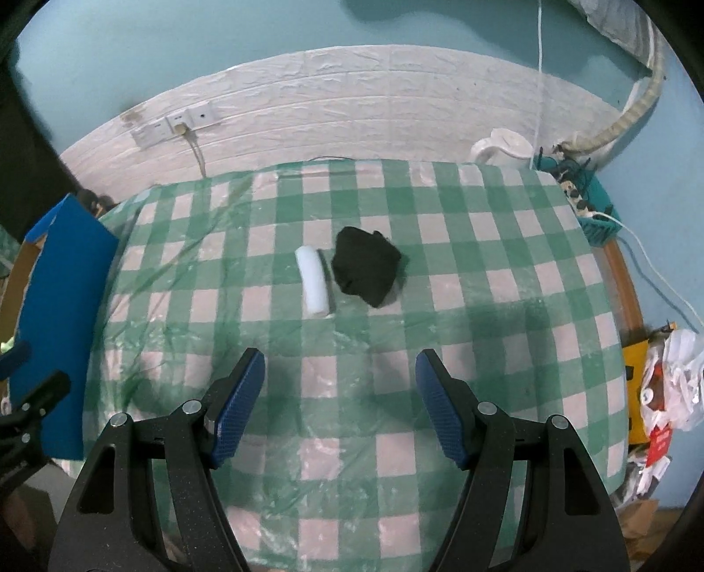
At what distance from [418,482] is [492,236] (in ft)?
0.795

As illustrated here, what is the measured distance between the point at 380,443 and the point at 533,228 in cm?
26.9

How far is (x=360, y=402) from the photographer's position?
0.664 ft

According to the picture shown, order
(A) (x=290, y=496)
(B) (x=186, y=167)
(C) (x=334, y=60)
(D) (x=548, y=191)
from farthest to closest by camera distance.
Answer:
1. (B) (x=186, y=167)
2. (C) (x=334, y=60)
3. (D) (x=548, y=191)
4. (A) (x=290, y=496)

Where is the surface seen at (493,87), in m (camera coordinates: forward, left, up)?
(0.482, -0.399, 0.516)

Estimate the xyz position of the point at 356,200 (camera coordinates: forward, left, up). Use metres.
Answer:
(0.279, -0.017, 0.089)

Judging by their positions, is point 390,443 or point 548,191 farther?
point 548,191

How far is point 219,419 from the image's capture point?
6.9cm

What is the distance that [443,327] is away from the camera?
0.223 m

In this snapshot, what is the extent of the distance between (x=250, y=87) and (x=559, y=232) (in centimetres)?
73.2

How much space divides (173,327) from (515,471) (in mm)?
347

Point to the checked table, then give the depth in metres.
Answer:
(505,273), 0.234 metres

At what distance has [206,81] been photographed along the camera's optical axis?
0.503m

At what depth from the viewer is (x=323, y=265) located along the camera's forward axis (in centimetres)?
25.7

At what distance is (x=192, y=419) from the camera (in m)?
0.067

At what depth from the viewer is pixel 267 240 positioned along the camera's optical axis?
27.2 cm

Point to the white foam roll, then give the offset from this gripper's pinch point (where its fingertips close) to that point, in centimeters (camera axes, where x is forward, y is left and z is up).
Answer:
(313, 281), offset (10.9, 2.4, 4.0)

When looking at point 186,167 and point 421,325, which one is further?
point 186,167

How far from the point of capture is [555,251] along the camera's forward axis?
0.743ft
